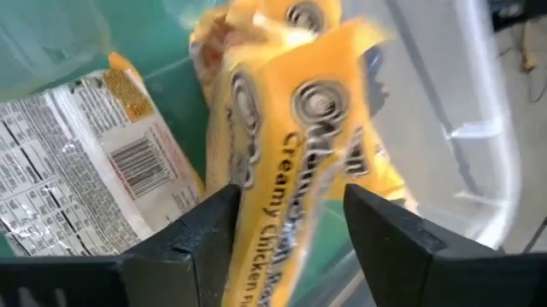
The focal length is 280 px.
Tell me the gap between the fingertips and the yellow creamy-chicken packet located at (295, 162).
I estimate 2.8 cm.
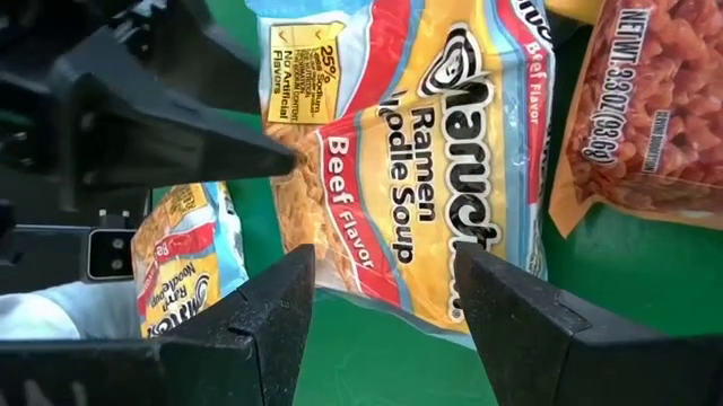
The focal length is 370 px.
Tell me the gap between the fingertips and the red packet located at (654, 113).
I estimate 7.9 cm.
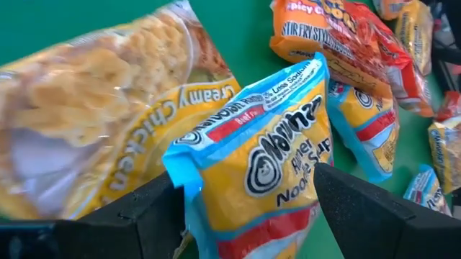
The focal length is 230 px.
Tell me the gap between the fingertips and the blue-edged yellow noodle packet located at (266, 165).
I estimate 1.4 cm.
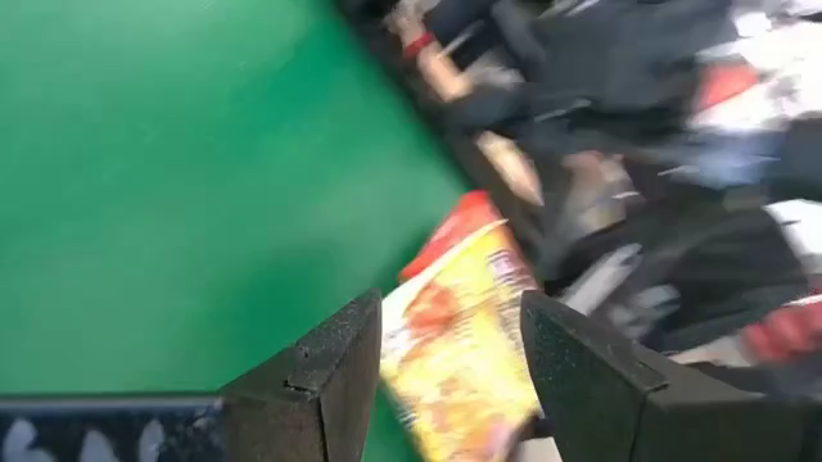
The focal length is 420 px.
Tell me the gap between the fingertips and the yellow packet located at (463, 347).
I estimate 13.5 cm.
